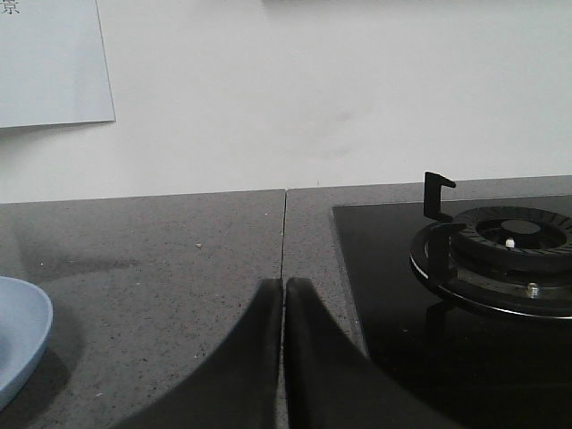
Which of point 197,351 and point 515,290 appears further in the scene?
point 515,290

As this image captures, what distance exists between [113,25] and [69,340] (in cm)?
41.7

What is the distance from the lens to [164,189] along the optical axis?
64.5cm

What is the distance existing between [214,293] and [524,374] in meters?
0.228

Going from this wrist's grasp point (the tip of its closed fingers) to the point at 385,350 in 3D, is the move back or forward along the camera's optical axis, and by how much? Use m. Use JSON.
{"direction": "forward", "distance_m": 0.165}

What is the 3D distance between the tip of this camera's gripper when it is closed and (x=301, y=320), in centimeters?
2.8

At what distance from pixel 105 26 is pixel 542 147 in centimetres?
59.9

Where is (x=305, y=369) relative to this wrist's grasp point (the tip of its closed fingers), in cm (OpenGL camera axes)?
(0.3, 0.1, 4.5)

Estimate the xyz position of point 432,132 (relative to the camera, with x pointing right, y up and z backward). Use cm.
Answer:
(19.6, 9.1, -61.0)

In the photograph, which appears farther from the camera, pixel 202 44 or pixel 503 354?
pixel 202 44

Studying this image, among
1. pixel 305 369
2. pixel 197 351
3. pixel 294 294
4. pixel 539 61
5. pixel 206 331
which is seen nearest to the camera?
pixel 305 369

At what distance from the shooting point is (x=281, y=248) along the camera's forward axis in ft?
1.482

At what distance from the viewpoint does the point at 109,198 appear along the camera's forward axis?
25.37 inches

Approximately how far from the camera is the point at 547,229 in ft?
1.298

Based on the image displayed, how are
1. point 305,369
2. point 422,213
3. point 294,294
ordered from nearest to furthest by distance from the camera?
point 305,369
point 294,294
point 422,213

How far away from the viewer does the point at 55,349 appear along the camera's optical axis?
31.3cm

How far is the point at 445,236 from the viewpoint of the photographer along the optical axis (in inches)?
14.01

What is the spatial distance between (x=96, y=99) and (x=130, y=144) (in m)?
0.071

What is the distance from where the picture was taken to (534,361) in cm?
27.0

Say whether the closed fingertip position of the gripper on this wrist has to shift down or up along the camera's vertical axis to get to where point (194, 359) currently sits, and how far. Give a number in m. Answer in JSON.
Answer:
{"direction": "down", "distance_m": 0.075}

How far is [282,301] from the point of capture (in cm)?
10.4

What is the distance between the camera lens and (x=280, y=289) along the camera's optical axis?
4.36 inches

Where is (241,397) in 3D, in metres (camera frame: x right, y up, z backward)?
(-0.007, -0.029, -0.066)

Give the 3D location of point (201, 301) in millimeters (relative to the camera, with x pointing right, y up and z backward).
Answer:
(-70, -83, -363)

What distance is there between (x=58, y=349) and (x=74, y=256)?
17.0 cm

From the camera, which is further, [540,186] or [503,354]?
[540,186]

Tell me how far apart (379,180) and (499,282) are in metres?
0.306
